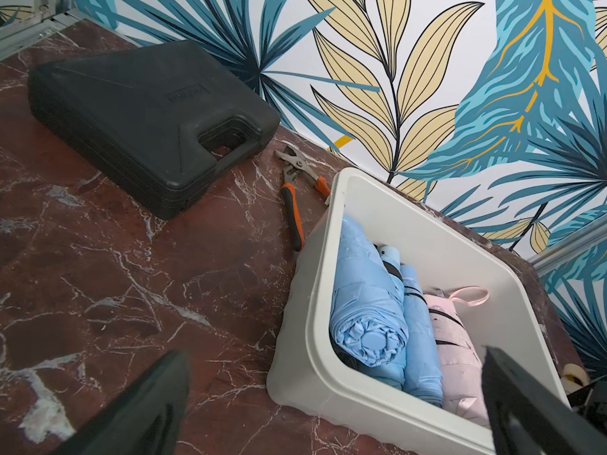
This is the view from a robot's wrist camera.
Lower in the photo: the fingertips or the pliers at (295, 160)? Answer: In the photo, the fingertips appear lower than the pliers at (295, 160).
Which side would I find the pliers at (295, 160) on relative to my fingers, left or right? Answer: Looks like left.
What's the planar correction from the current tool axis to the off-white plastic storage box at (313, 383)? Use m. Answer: Shift 0.013m left and 0.123m down.
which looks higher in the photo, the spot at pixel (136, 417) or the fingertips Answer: In the photo, the fingertips appear higher than the spot at pixel (136, 417).
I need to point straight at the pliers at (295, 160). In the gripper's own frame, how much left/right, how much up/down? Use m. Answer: Shift 0.063m left and 0.105m down.
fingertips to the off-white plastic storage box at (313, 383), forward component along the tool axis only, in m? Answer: Something like 0.071m.
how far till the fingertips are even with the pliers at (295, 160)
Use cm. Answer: About 42.6cm along the axis.
